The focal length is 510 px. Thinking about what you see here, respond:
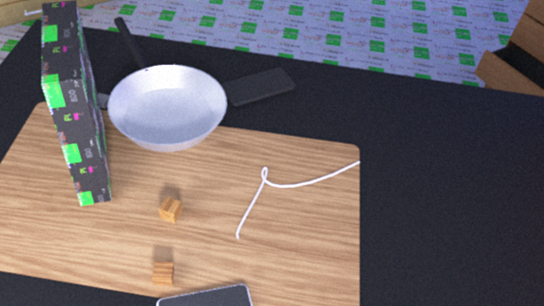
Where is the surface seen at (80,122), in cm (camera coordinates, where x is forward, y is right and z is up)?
(74.6, -28.8, 4.6)

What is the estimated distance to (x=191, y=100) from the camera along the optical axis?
3.569ft

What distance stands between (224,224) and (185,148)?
19.4cm

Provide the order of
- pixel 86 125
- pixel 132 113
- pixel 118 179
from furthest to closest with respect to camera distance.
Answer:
pixel 132 113 → pixel 118 179 → pixel 86 125

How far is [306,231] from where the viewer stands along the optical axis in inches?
35.26

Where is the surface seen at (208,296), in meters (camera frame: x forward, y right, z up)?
(0.786, -0.100, -0.224)

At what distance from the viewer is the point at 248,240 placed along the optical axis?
0.871 m

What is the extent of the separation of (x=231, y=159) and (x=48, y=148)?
1.185ft

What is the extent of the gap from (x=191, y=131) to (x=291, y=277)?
37.2cm

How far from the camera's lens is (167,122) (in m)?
1.038

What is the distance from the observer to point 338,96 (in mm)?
1147

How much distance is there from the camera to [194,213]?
89.7 cm

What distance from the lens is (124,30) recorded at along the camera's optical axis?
1.132 metres

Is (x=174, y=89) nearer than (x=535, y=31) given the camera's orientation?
Yes

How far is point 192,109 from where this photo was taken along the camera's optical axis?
3.511 ft

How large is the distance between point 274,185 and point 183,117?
0.825 feet
